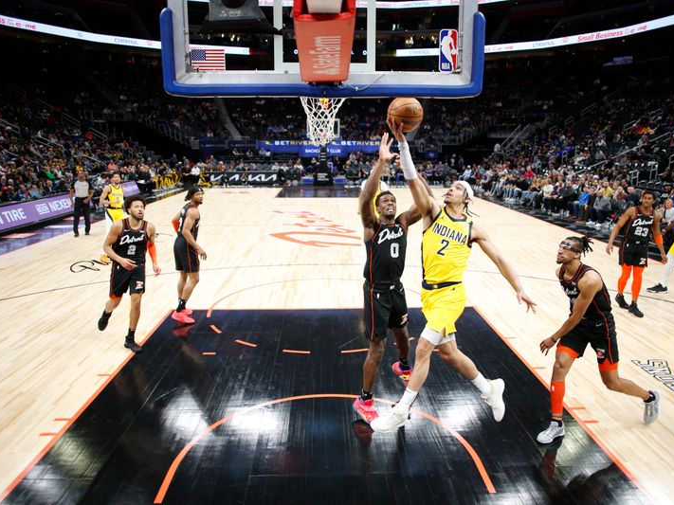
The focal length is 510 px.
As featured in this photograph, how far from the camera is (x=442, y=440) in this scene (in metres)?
3.94

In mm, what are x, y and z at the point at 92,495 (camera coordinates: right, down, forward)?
(-1588, 1577, 3334)

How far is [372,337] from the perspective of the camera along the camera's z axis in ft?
13.5

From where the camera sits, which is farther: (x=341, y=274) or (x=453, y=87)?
(x=341, y=274)

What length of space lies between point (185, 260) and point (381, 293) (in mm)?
3217

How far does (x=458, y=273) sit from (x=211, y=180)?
24890mm

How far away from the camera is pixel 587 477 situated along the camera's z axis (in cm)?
346

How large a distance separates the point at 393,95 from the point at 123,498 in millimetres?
4484

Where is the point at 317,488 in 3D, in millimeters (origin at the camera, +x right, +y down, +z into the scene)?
(-131, 1576, 3384)

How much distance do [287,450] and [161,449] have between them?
94 centimetres

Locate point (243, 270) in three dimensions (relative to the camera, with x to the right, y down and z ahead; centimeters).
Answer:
(-172, 33, 936)

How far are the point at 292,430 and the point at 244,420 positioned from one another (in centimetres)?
45

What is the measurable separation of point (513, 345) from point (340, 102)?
22.4 ft

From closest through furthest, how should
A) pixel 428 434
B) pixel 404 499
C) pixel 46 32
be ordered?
pixel 404 499 → pixel 428 434 → pixel 46 32

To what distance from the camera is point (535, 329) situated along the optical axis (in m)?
6.35

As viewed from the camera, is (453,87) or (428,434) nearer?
(428,434)

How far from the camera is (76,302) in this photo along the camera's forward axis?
753 cm

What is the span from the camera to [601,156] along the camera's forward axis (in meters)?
21.0

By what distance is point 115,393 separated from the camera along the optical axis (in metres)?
4.71

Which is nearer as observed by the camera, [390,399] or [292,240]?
[390,399]

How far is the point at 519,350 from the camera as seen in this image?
18.6 feet

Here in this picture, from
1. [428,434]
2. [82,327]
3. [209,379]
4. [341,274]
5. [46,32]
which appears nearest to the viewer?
[428,434]

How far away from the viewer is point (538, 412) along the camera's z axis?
4.33 m
